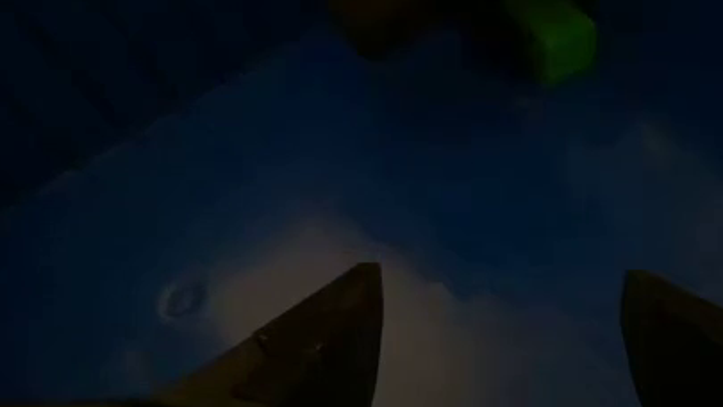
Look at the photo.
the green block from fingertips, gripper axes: right 48 millimetres, then up 31 millimetres, then forward 209 millimetres
